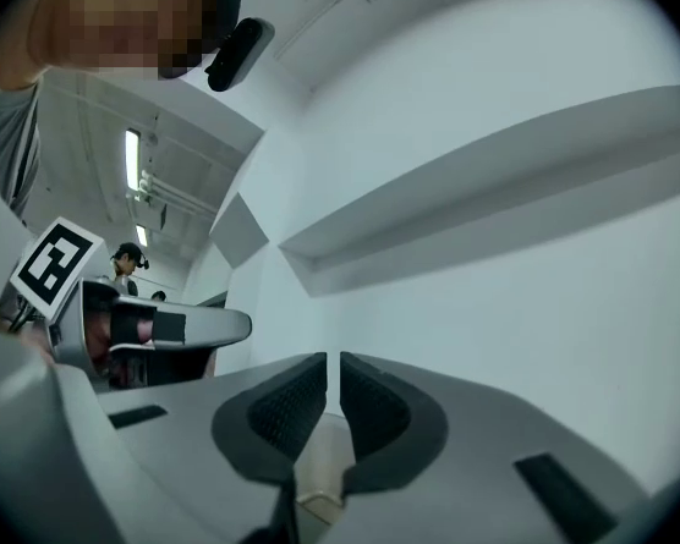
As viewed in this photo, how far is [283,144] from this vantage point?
0.72 m

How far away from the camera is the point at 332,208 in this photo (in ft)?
1.42

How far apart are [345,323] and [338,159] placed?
1.550ft

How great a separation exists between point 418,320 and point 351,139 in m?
0.52

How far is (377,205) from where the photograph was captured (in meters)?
0.40

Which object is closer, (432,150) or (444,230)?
(432,150)

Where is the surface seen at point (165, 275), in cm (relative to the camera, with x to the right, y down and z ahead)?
(-411.4, 10.6, 341.0)

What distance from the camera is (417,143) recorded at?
1.005ft

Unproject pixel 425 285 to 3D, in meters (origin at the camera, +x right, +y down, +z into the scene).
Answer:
(0.188, 0.030, 0.390)

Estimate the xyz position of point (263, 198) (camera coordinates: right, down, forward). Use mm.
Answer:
(-264, -254, 587)

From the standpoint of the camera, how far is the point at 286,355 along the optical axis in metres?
0.52

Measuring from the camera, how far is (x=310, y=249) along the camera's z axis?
1.997 ft

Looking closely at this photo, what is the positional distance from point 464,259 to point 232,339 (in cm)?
41.2

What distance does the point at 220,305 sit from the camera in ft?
4.57

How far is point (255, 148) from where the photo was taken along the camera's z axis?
73.7 cm

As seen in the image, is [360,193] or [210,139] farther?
[210,139]

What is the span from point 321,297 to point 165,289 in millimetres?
4881

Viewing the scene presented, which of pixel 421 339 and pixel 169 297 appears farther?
pixel 169 297

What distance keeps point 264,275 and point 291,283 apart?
0.315 ft

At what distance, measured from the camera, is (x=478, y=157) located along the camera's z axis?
25.3 cm

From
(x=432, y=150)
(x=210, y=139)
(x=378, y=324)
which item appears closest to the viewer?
(x=432, y=150)

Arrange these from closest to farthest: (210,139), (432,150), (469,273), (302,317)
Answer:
(432,150)
(469,273)
(302,317)
(210,139)

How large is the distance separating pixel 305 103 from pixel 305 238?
1.24 meters
